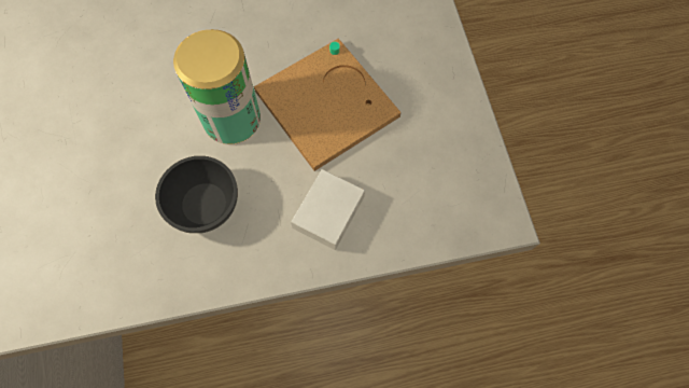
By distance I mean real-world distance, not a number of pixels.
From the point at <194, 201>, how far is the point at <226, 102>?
About 12.0cm
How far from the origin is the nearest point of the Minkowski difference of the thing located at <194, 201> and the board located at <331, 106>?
About 8.0cm
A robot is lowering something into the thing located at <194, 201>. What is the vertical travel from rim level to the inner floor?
About 3.3cm
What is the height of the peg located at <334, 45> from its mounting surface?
About 1.0cm
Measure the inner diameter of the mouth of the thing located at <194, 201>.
About 7.5cm
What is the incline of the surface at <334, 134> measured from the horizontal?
About 0 deg
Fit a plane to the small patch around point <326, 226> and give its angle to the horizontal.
About 0 deg
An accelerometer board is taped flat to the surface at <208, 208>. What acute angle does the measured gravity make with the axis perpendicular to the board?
About 0 deg
